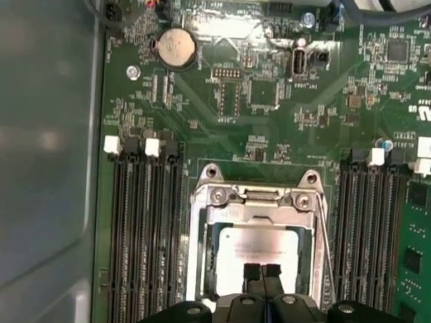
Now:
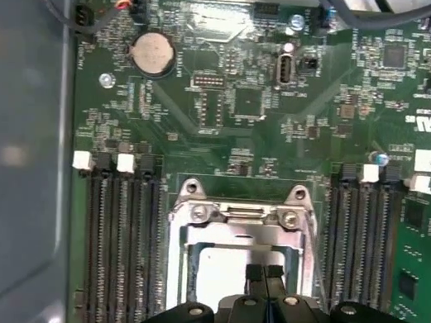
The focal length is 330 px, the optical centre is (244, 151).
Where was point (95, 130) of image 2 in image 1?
[121, 119]
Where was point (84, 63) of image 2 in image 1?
[112, 56]
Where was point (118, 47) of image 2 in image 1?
[143, 42]
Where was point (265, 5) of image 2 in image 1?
[279, 4]
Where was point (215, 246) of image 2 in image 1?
[233, 226]
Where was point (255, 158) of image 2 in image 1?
[269, 144]
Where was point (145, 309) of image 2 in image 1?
[166, 287]
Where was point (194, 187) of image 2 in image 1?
[213, 172]
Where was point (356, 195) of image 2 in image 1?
[363, 178]
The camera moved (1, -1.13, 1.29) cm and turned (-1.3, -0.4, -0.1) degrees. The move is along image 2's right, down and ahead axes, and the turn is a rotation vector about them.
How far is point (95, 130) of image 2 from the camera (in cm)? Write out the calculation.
Match in image 1: (121, 119)
Lens distortion: small
With the camera's turn undone = (121, 119) rotated by (1.3, 0.4, 0.1) degrees = (123, 111)
Disparity in x = 123 - 95 = 28 px
Pixels from centre = 123 - 244 = -121 px
Depth = (focal length * move right - pixels from centre * move ahead) / disparity = (330 * 1 - (-121) * 1.29) / 28 = (330 - (-156.09)) / 28 = 486.09 / 28 = 17.4 cm
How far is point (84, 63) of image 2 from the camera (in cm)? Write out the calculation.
Match in image 1: (112, 56)
Lens distortion: small
With the camera's turn undone = (112, 56) rotated by (1.3, 0.4, 0.1) degrees = (114, 48)
Disparity in x = 114 - 84 = 30 px
Pixels from centre = 114 - 244 = -130 px
Depth = (focal length * move right - pixels from centre * move ahead) / disparity = (330 * 1 - (-130) * 1.29) / 30 = (330 - (-167.7)) / 30 = 497.7 / 30 = 16.6 cm
